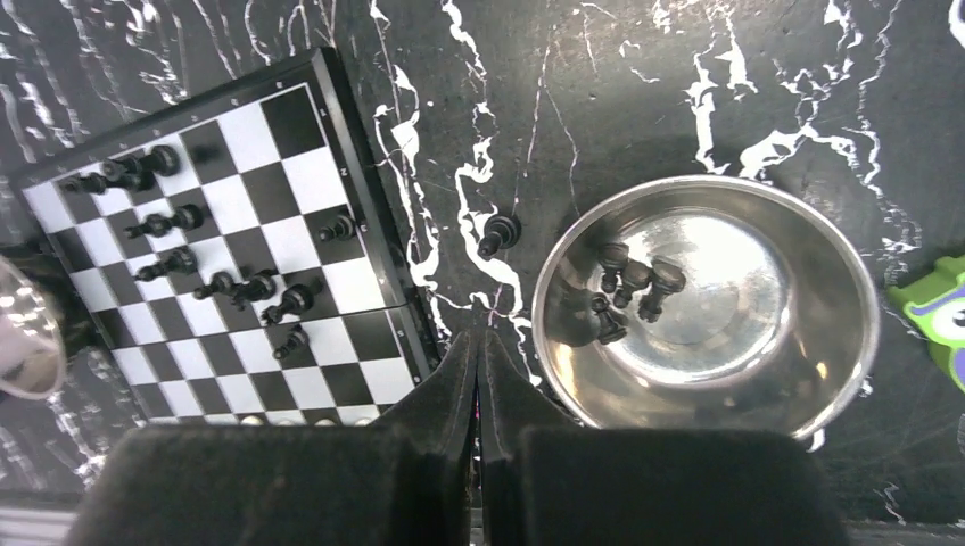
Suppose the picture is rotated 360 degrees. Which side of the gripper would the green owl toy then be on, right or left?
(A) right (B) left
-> A
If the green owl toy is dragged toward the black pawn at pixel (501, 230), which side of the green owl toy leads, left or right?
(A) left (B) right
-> A
